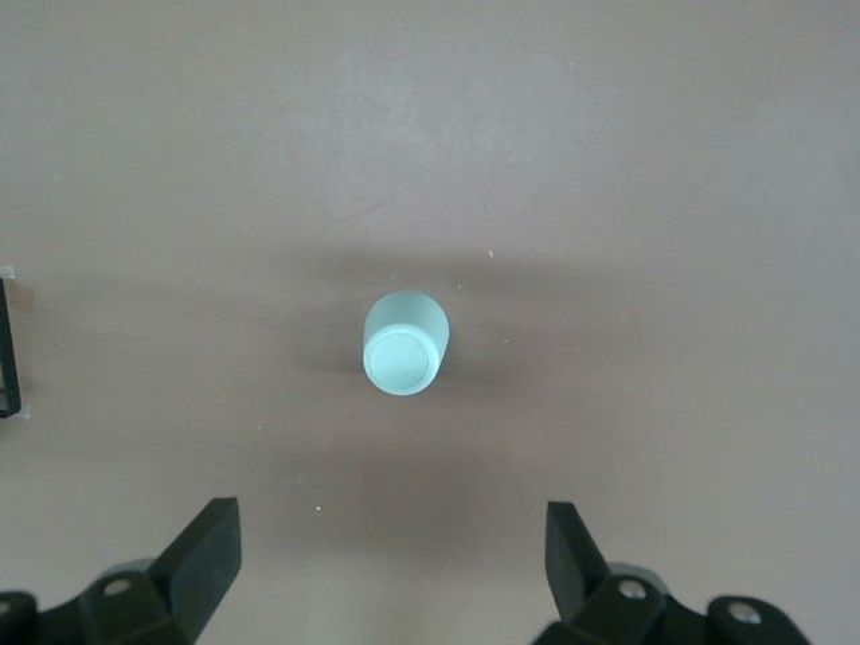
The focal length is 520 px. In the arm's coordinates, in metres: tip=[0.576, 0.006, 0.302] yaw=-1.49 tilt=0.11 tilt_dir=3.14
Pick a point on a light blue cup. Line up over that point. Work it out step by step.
Light blue cup: at (407, 329)
Where the gripper would land: (418, 338)
Offset right in the picture ~ -0.008 m
Offset up in the picture ~ 0.006 m
Picture right, in the arm's axes = (cos(yaw), sin(yaw)) = (cos(-1.49), sin(-1.49)) = (0.081, -0.997)
Picture up, in the arm's axes = (-sin(yaw), cos(yaw)) = (0.997, 0.081)
Move = offset right * picture right + offset up * picture up = -0.008 * (0.081, -0.997) + 0.006 * (0.997, 0.081) = (0.005, 0.008) m
Target = tip + move = (0.576, 0.006) + (0.005, 0.008) = (0.581, 0.014) m
Distance to move = sqrt(0.005**2 + 0.008**2) = 0.009 m
Lined up to begin with (within 0.02 m)? 0.009 < 0.02, so yes
